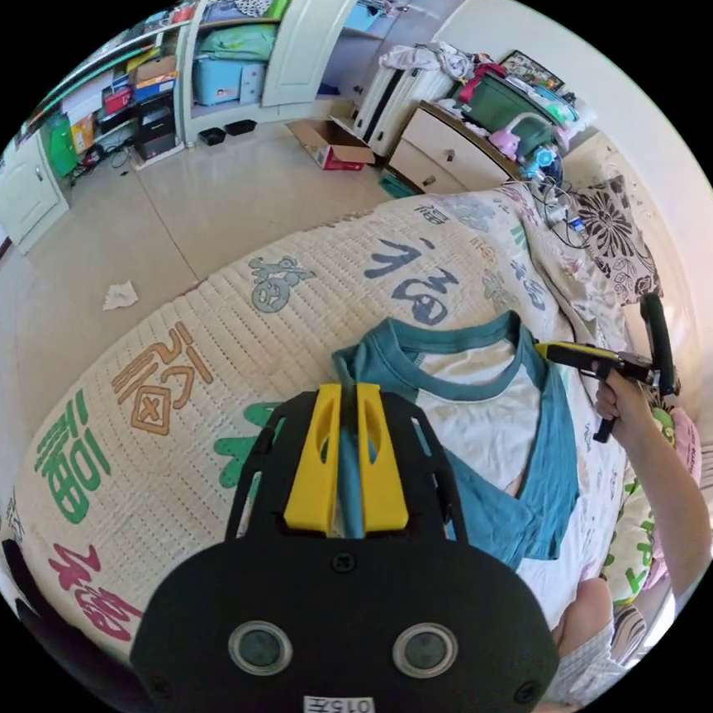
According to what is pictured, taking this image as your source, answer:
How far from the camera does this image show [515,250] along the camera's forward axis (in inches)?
14.98

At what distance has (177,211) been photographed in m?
0.704

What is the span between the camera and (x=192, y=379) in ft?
0.493

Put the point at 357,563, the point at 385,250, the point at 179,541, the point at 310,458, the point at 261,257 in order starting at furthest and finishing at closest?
1. the point at 385,250
2. the point at 261,257
3. the point at 179,541
4. the point at 310,458
5. the point at 357,563

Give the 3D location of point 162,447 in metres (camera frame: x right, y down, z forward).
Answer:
(-0.146, 0.064, 0.126)

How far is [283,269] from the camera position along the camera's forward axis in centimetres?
21.1

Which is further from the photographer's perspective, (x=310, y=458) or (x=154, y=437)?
(x=154, y=437)

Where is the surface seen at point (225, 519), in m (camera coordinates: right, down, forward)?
(-0.094, 0.114, 0.122)

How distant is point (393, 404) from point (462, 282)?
246 millimetres

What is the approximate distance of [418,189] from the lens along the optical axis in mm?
914

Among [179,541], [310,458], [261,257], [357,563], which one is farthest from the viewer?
[261,257]

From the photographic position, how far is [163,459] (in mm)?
124

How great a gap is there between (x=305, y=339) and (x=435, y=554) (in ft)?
0.569

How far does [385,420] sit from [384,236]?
0.243m

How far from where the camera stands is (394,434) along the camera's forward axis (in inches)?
3.42

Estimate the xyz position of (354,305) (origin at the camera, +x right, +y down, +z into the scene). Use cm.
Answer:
(-0.2, -4.8, 21.5)

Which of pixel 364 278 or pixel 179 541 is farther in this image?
pixel 364 278

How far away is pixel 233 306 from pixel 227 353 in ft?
0.144

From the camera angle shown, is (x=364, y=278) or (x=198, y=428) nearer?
(x=198, y=428)

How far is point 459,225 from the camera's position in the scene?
0.331 metres

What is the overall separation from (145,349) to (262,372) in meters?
0.108

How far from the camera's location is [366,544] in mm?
45

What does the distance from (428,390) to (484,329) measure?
0.114 metres
